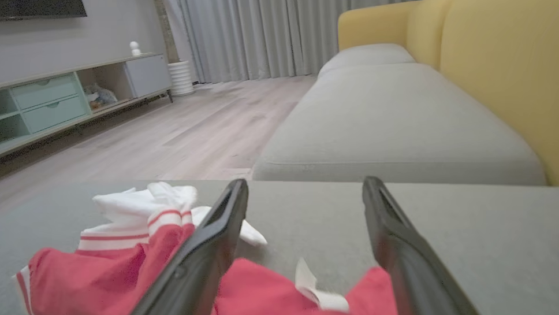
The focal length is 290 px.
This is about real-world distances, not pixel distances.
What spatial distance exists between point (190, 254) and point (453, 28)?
1.41 meters

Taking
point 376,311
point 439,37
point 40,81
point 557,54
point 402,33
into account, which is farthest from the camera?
point 402,33

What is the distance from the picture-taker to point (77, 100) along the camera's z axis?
6.981 ft

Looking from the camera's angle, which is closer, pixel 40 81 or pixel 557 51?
pixel 557 51

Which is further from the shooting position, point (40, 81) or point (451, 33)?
point (40, 81)

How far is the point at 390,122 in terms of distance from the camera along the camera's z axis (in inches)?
24.18

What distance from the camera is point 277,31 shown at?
3.57 metres

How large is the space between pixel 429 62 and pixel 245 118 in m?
1.29

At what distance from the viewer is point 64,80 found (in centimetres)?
205.2

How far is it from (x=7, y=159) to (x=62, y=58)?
2.879ft

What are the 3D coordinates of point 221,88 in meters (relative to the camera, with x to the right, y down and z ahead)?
(-0.702, -0.841, 3.569)

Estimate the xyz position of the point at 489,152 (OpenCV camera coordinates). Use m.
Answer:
(0.376, -0.010, 0.482)

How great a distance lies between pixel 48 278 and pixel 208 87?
3.64 m

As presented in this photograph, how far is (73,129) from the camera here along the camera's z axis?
8.224 feet

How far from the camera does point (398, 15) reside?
2390mm

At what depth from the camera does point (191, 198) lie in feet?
0.89

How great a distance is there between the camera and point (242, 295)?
202 millimetres

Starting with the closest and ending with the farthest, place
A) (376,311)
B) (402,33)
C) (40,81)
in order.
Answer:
(376,311) → (40,81) → (402,33)

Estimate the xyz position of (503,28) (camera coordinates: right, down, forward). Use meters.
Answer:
(0.566, -0.328, 0.677)

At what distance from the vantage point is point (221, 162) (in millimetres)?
1489

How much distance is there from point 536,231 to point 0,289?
0.53 m

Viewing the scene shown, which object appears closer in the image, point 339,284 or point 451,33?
point 339,284

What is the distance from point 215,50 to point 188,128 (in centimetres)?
211.1
